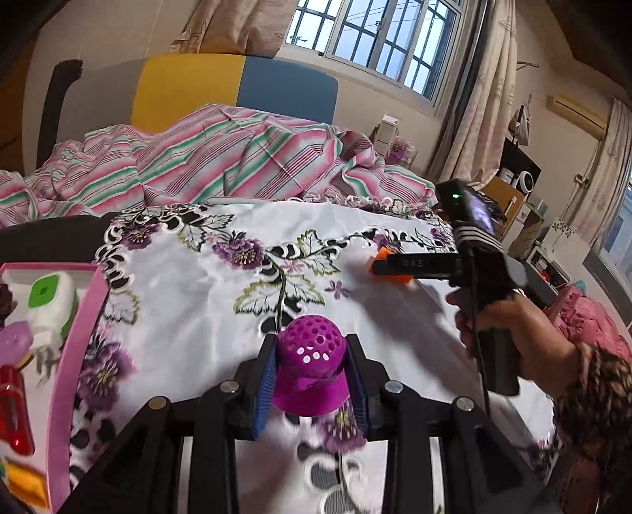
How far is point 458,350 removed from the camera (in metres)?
0.245

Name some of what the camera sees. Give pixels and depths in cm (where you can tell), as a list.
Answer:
- purple perforated dome toy (312, 355): 10.8 cm
- embroidered tablecloth (189, 291): 21.4 cm
- pink box (74, 340)

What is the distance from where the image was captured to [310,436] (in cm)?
14.4

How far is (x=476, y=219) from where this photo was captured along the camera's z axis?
181mm

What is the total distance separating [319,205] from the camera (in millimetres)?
413

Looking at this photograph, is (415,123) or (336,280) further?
(415,123)

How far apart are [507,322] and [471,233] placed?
0.279 feet

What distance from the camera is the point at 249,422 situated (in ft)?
0.218

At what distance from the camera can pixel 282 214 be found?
36.5 cm

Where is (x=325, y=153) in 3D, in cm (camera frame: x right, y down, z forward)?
(3.5, -29.0, 52.1)

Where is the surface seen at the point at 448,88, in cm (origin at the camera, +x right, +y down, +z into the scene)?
(94.5, -129.1, 108.6)

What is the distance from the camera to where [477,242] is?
177 mm

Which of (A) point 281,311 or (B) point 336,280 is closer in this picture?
(A) point 281,311

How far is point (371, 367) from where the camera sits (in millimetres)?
95

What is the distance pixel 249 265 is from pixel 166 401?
21.0cm

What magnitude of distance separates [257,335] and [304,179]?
1.232ft

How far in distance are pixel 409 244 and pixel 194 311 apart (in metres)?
0.373

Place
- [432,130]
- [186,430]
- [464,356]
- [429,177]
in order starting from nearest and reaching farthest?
1. [186,430]
2. [464,356]
3. [432,130]
4. [429,177]
